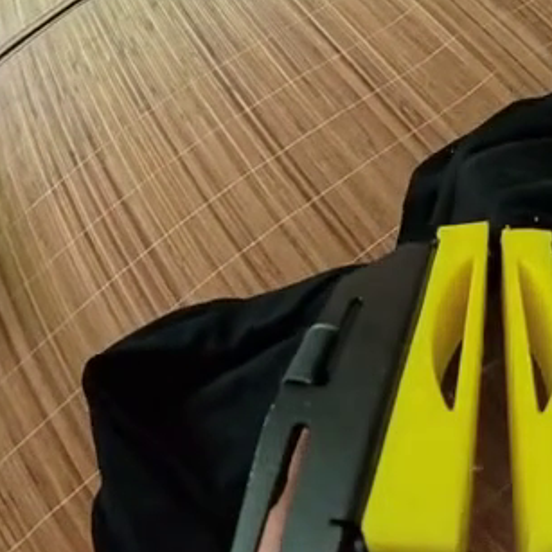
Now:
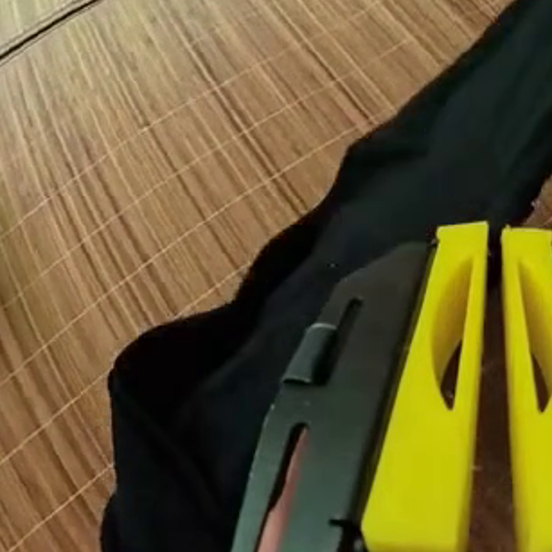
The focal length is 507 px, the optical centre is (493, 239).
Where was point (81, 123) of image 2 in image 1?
[84, 111]
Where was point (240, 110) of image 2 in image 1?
[241, 89]
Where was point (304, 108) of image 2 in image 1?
[308, 83]
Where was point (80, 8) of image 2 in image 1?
out of view
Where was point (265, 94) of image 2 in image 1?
[266, 71]
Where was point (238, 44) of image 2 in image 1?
[239, 22]
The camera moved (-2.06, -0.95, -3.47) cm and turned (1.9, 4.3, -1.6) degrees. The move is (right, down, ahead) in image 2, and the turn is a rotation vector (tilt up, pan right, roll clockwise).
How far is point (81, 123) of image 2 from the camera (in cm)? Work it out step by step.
Match in image 1: (84, 111)
Lens distortion: too large to triangulate
Estimated depth ≈ 44.0 cm
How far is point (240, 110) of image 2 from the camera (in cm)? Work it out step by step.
Match in image 1: (241, 89)
Lens distortion: too large to triangulate
Estimated depth ≈ 49.3 cm
